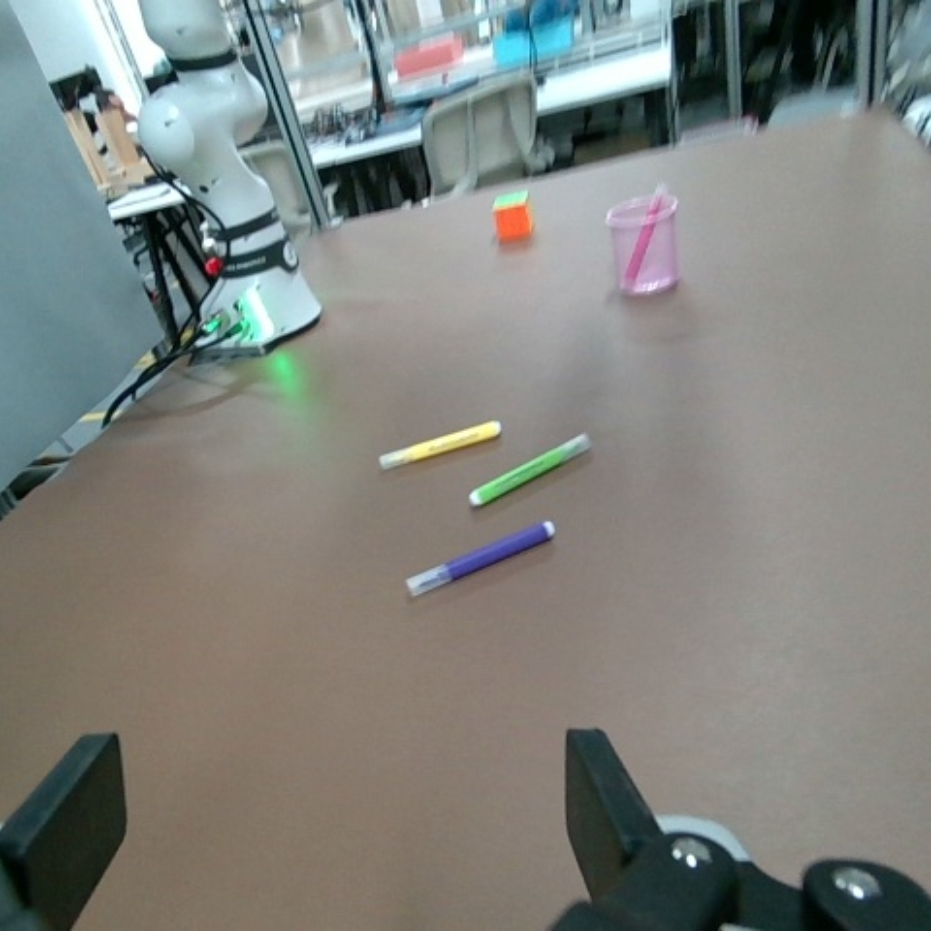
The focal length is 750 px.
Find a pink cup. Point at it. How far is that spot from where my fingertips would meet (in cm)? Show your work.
Where the fingertips would meet: at (345, 741), depth ≈ 16.4 cm
Pink cup: at (644, 245), depth ≈ 95.0 cm
Forward = object depth - fingertip depth = 95.0 - 16.4 = 78.6 cm
Right of the fingertips ≈ 32.9 cm
Down from the fingertips ≈ -34.3 cm
Distance = √(forward² + right² + down²) = √(78.6² + 32.9² + (-34.3)²) = 91.9 cm
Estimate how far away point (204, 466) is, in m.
0.935
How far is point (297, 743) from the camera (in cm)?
53.1
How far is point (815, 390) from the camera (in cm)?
70.3
